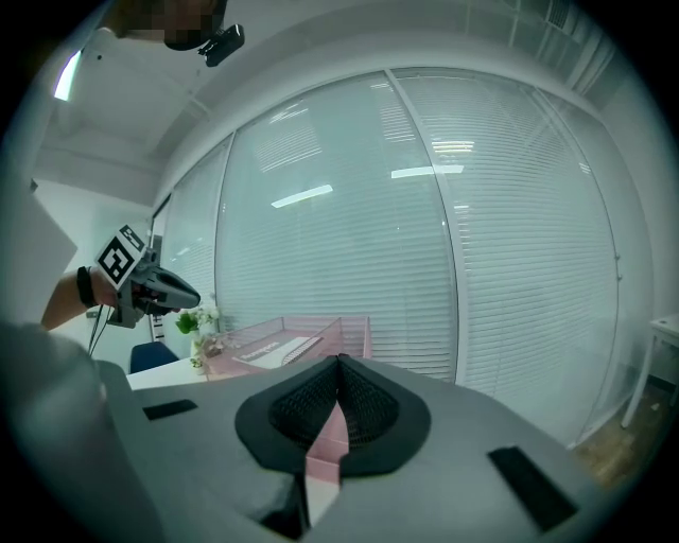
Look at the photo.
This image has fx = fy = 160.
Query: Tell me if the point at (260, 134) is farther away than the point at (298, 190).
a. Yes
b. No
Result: a
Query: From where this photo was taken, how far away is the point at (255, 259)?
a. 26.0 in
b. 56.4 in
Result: a
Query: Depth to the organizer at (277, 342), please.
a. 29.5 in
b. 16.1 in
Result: b
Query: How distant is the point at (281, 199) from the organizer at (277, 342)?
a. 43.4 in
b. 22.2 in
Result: b
